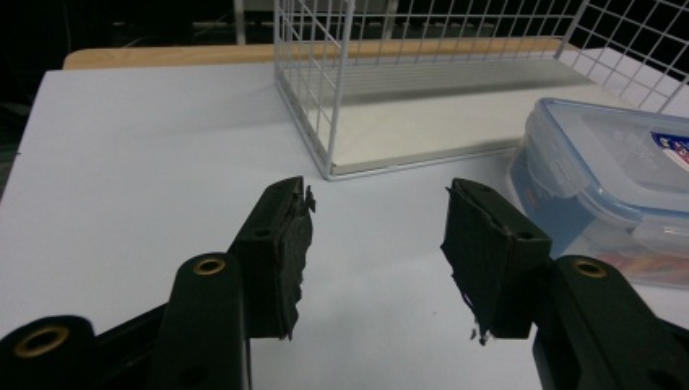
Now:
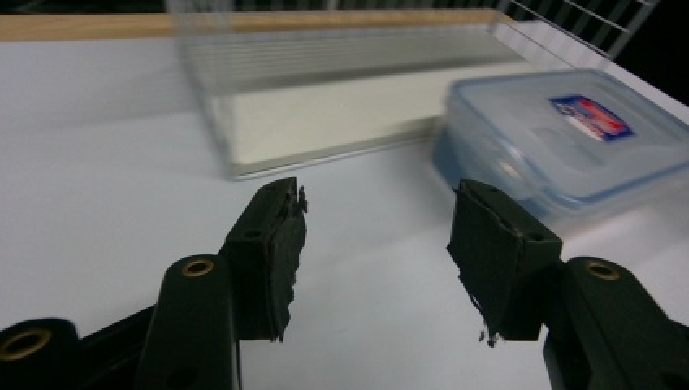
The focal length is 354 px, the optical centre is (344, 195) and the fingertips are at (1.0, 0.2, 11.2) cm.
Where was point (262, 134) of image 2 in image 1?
[351, 141]
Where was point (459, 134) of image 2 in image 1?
[532, 143]
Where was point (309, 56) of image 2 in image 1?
[388, 77]
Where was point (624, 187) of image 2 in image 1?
out of view
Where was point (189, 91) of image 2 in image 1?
[285, 106]
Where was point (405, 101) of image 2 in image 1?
[479, 117]
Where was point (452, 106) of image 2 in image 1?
[525, 121]
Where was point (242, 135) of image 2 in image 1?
[334, 142]
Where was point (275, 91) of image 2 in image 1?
[363, 106]
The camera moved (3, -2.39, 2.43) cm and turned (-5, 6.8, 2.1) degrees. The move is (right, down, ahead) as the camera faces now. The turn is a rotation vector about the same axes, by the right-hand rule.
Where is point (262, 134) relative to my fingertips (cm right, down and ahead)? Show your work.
In image 1: (351, 141)
Lens distortion: small
Without the rotation = (351, 141) rotated by (5, -6.8, -2.1) degrees = (306, 109)
Disparity in x = 306 - 262 = 44 px
Pixels from centre = 306 - 344 = -38 px
Depth = (focal length * move right - pixels from centre * move ahead) / disparity = (354 * 3 - (-38) * 2.43) / 44 = (1062 - (-92.34)) / 44 = 1154.34 / 44 = 26.2 cm
Right of the camera = (x - centre x) * depth / focal length = (262 - 344) * 26.2 / 354 = -6.1 cm
Down from the camera = (y - centre y) * depth / focal length = (134 - 195) * 26.2 / 354 = -4.5 cm
Offset = (right, down, depth) - fingertips = (-6.1, -4.5, 26.2) - (1.0, 0.2, 11.2) = (-7.1, -4.7, 15.0) cm
Is that point where the fingertips would close? no
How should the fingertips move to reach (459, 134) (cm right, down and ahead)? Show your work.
In image 1: (532, 143)
Lens distortion: small
Without the rotation = (532, 143) rotated by (5, -6.8, -2.1) degrees = (481, 109)
Disparity in y = 109 - 134 = -25 px
Pixels from centre = 109 - 195 = -86 px
Depth = (focal length * move down - pixels from centre * move ahead) / disparity = (354 * (-2.39) - (-86) * 2.43) / (-25) = (-846.06 - (-208.98)) / (-25) = -637.08 / (-25) = 25.5 cm
Right of the camera = (x - centre x) * depth / focal length = (459 - 344) * 25.5 / 354 = 8.3 cm
Down from the camera = (y - centre y) * depth / focal length = (134 - 195) * 25.5 / 354 = -4.4 cm
Offset = (right, down, depth) - fingertips = (8.3, -4.4, 25.5) - (1.0, 0.2, 11.2) = (7.3, -4.6, 14.3) cm
Is that point where the fingertips would close? no
